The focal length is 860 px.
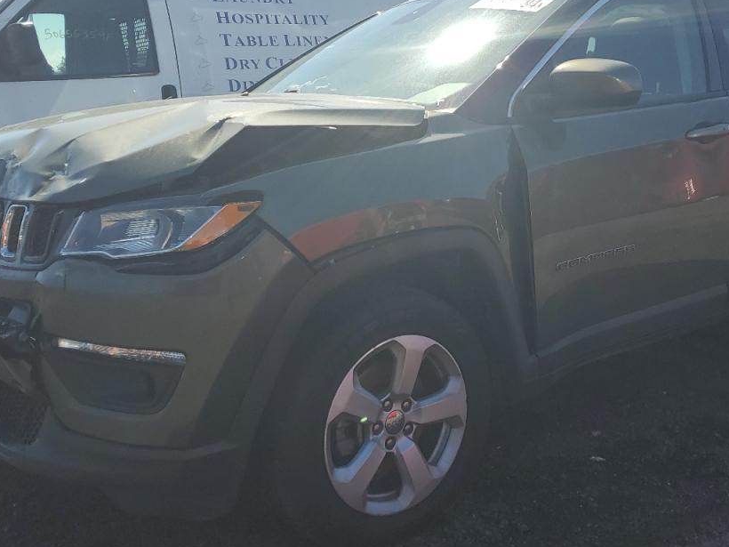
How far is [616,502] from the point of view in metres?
3.01

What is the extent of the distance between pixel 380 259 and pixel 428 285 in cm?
36

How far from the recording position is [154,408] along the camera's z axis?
91.5 inches

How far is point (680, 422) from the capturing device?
3.67 meters

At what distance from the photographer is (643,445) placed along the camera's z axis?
346 cm

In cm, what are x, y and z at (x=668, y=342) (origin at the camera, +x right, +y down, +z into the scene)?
(170, 39, 474)

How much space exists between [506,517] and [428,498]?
33 centimetres

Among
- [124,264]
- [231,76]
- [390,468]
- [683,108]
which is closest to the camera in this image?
[124,264]

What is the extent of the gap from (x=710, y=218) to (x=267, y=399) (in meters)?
2.09

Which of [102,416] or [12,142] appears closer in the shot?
[102,416]

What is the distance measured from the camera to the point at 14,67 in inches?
214

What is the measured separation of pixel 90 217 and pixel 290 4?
15.9 ft

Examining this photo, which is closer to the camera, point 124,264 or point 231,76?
point 124,264

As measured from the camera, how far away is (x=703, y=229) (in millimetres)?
3468

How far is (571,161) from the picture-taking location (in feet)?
9.79

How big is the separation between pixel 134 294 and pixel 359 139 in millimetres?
802

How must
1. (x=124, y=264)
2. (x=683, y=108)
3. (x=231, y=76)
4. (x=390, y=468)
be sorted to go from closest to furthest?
1. (x=124, y=264)
2. (x=390, y=468)
3. (x=683, y=108)
4. (x=231, y=76)

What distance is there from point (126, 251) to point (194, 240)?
0.18 meters

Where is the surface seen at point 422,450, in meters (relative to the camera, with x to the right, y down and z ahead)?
(0.19, 0.58, 2.83)

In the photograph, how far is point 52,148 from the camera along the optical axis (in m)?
2.60

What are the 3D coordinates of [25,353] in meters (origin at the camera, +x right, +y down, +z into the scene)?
(-0.91, 0.21, 2.40)

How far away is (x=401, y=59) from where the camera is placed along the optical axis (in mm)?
3471

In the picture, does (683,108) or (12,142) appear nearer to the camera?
(12,142)
